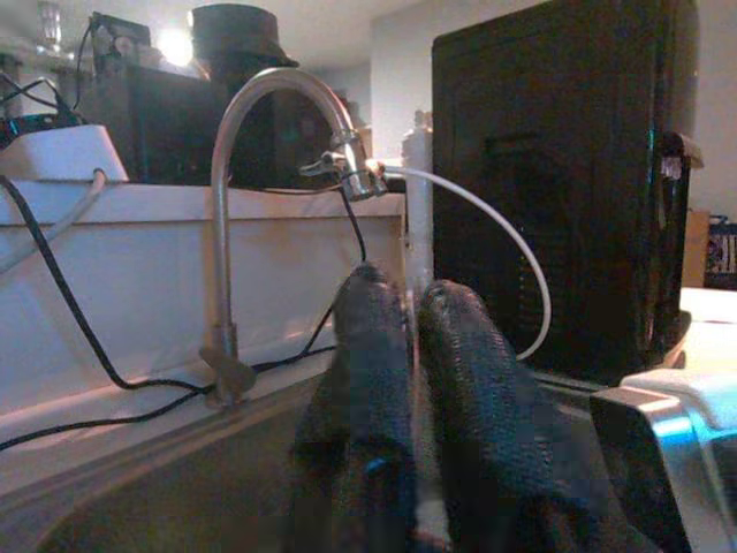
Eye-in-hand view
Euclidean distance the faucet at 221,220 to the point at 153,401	19.8 cm
